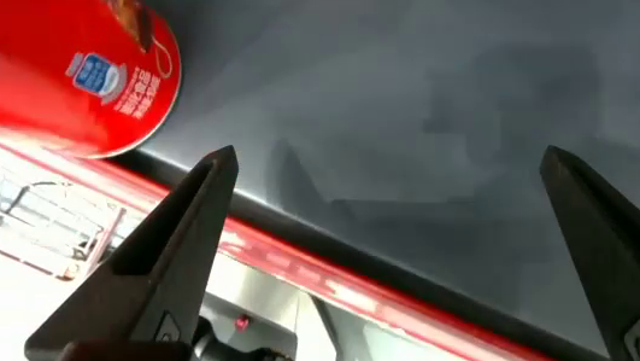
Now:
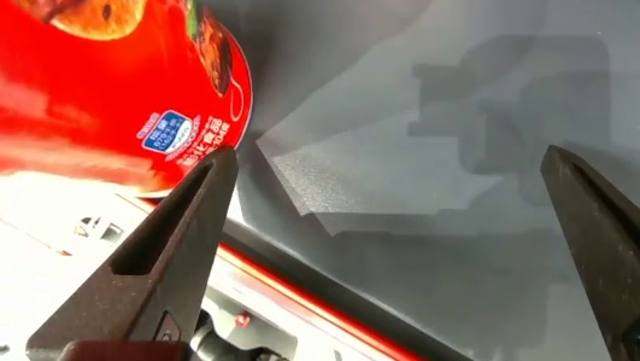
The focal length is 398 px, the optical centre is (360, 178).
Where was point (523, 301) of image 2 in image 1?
[392, 192]
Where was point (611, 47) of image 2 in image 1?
out of view
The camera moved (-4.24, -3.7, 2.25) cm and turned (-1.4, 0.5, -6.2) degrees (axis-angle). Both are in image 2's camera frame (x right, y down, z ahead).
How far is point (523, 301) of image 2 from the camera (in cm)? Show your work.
In image 1: (392, 192)
Lens distortion: small
With the camera's turn undone = (392, 192) rotated by (1.4, -0.5, 6.2) degrees = (387, 185)
Disparity in x = 387 - 523 = -136 px
Pixels from centre = 387 - 360 = 27 px
Depth = (focal length * move right - pixels from centre * move ahead) / disparity = (398 * (-4.24) - 27 * 2.25) / (-136) = (-1687.52 - 60.75) / (-136) = -1748.27 / (-136) = 12.9 cm
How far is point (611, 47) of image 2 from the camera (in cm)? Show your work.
In image 1: out of view, so can't triangulate
Depth ≈ 13.8 cm
